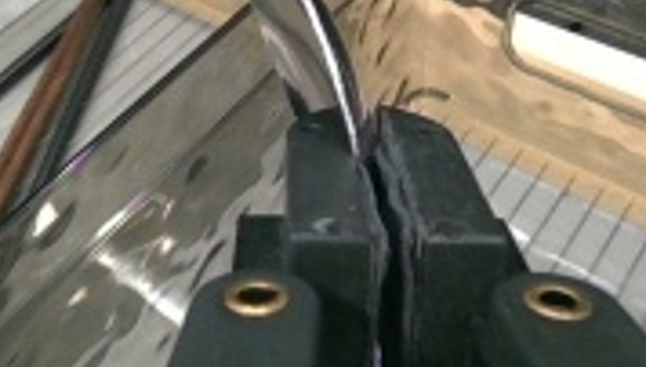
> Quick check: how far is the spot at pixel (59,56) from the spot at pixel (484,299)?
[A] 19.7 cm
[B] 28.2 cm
[B]
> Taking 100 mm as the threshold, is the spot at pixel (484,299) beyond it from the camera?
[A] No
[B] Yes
[A]
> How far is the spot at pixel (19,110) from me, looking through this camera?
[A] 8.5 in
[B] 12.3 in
[B]
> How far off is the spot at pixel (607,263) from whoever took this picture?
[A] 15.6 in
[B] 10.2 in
[B]
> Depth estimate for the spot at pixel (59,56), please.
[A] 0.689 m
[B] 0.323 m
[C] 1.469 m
[B]
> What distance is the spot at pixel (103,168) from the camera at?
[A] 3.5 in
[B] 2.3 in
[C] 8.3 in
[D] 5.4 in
[C]
